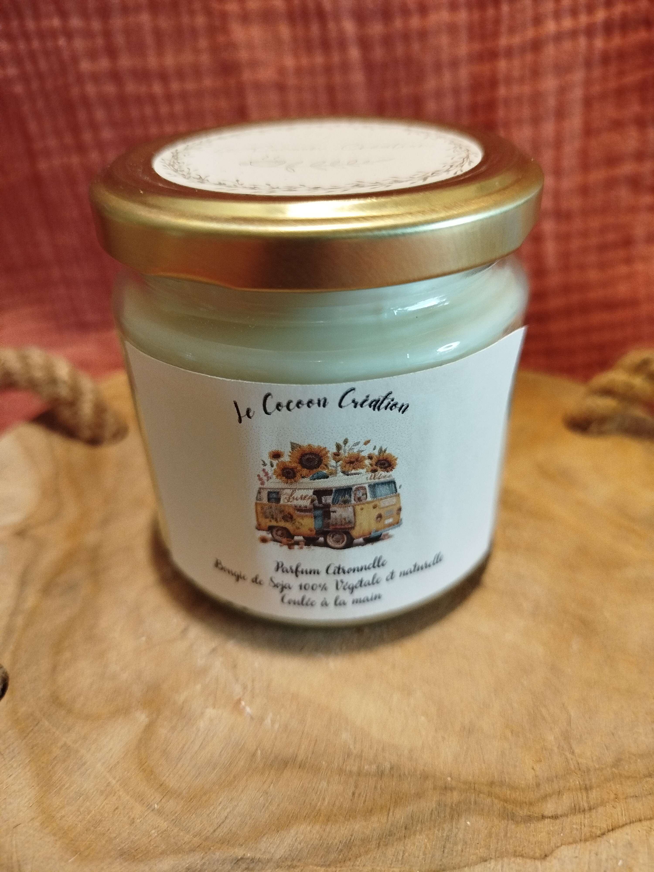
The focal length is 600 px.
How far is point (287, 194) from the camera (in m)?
0.097
